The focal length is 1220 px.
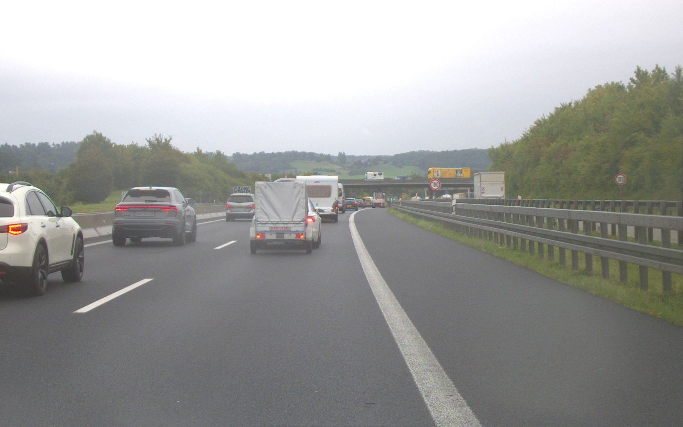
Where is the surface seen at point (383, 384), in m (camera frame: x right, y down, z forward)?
(0.36, 1.40, 9.78)

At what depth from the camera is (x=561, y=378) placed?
32.9 ft

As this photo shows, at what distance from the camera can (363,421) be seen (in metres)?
8.15

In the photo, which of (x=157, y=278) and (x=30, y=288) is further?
(x=157, y=278)

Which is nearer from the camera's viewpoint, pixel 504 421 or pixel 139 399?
pixel 504 421

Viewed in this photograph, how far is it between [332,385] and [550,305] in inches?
287

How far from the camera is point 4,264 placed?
1628 centimetres

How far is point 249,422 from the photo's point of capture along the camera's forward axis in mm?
8131

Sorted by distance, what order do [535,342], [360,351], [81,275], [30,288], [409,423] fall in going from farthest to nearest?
[81,275], [30,288], [535,342], [360,351], [409,423]

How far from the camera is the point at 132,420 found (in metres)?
8.11

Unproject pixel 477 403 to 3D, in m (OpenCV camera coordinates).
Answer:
(1.00, 1.38, 8.75)

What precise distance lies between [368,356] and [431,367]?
885 millimetres

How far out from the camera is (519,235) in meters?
33.6

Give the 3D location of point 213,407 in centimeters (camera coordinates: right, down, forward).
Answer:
(-90, 141, 874)

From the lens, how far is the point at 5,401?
8.95m

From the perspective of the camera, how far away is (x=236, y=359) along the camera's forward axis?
1106 cm

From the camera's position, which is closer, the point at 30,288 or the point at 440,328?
the point at 440,328

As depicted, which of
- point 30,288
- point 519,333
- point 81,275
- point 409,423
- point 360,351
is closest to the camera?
point 409,423

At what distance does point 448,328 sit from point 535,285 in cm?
667

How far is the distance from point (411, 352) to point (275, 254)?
59.0 ft

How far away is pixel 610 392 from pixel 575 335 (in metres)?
3.76

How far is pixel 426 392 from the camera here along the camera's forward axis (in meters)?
9.22

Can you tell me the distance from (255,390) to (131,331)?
423 cm
